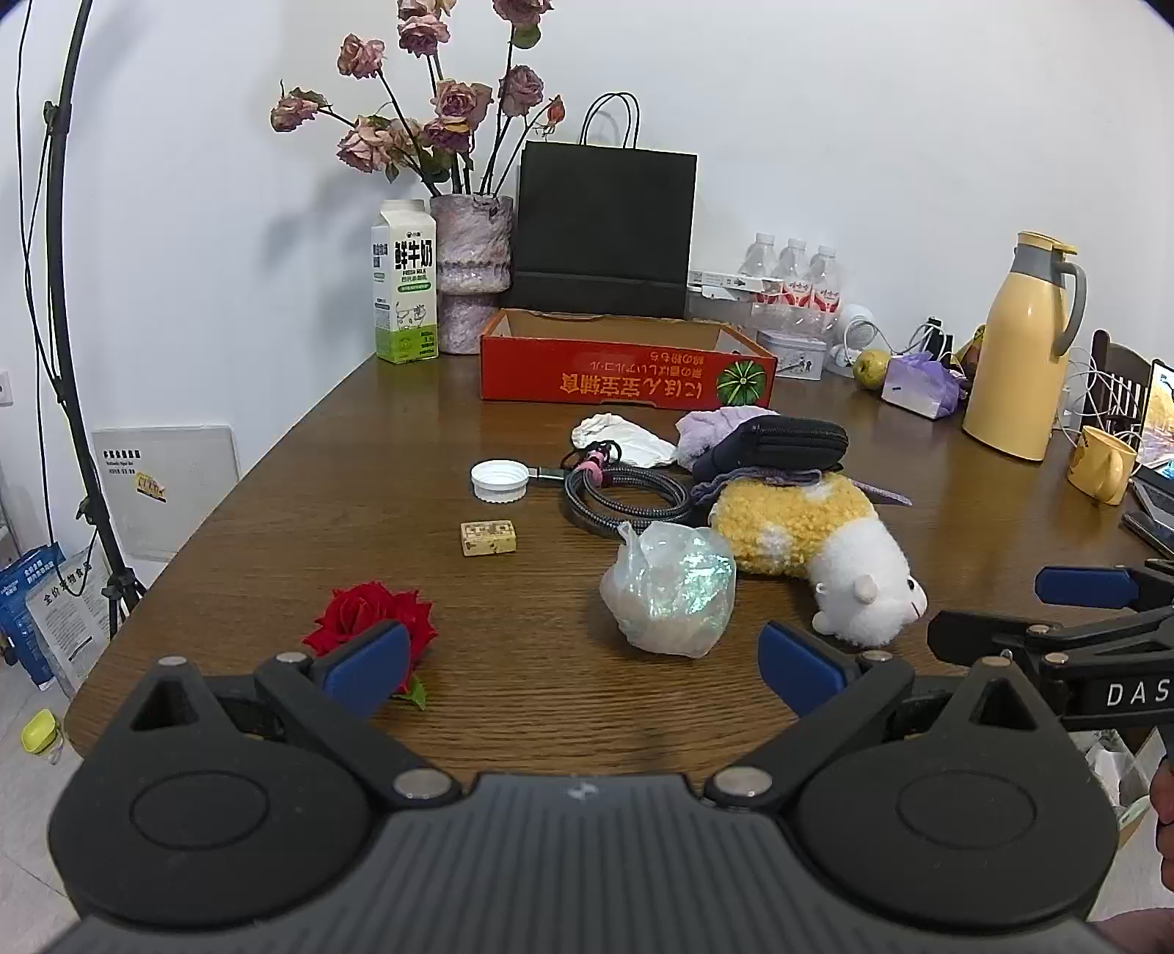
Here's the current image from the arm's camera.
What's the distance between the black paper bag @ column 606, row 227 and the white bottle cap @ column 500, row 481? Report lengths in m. It comes to 0.511m.
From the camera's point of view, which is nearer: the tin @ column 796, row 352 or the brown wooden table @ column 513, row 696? It's the brown wooden table.
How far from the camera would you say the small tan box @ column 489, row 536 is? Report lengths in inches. Around 12.4in.
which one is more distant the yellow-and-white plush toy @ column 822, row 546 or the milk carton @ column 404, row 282 The milk carton is further away.
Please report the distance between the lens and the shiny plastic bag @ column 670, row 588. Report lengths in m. Roughly 0.225m.
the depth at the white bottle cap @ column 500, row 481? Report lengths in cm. It's roughly 37.2cm from the lens.
